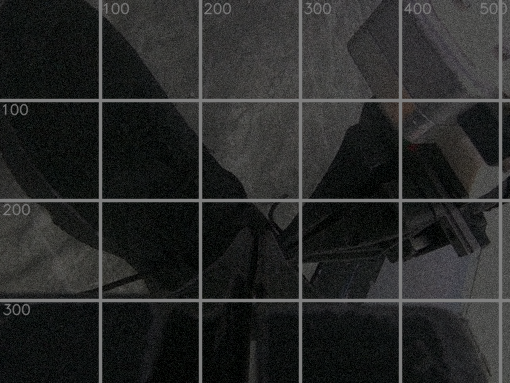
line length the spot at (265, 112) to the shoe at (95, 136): 21 cm
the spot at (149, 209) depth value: 21 cm
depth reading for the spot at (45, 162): 20 cm
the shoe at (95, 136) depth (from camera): 20 cm
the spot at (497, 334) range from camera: 88 cm
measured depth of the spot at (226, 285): 9 cm
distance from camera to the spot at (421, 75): 10 cm
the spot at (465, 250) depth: 14 cm
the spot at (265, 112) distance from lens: 37 cm
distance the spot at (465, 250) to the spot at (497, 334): 100 cm
